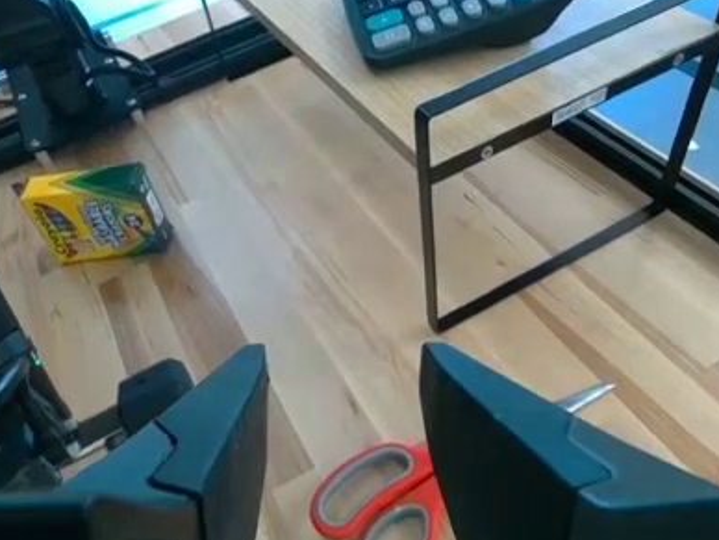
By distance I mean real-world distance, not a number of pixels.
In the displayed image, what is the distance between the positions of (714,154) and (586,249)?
1.601m

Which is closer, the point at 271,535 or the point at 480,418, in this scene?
the point at 480,418

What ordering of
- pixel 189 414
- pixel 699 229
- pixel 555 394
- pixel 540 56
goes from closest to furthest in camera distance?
1. pixel 189 414
2. pixel 540 56
3. pixel 555 394
4. pixel 699 229

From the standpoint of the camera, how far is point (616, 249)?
453 mm

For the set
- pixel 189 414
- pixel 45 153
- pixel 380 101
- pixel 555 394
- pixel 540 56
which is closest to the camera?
pixel 189 414

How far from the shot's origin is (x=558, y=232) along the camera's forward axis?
0.468 m

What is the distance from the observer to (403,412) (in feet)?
1.256

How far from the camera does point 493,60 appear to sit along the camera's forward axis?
360 millimetres

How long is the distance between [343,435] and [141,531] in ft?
1.139

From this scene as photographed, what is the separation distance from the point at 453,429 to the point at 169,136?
57.7 cm

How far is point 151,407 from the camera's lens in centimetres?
25.1

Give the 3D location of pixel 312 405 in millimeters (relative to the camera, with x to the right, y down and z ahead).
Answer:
(-32, 88, 391)

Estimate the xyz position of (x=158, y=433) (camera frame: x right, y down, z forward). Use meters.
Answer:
(-0.024, 0.019, 0.069)

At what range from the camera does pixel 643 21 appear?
0.349 m

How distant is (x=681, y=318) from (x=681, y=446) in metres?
0.091

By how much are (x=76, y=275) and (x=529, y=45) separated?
0.386m

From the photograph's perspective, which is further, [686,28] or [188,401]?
[686,28]

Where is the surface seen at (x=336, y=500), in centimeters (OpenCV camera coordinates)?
(-1.4, 13.3, 34.9)

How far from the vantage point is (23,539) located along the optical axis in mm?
33

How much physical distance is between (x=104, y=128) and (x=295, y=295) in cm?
33.0

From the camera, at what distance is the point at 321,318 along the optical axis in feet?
1.430

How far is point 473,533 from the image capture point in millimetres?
87

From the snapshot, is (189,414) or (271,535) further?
(271,535)
